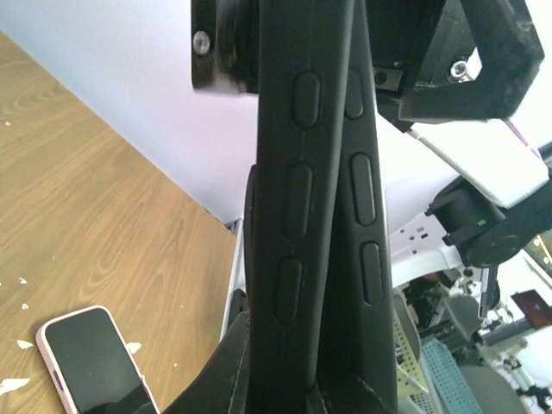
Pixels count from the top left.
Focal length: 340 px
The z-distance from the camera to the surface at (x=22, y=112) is 45.2 centimetres.
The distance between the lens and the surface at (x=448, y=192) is 41.3 centimetres.
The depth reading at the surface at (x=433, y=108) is 12.0 centimetres.
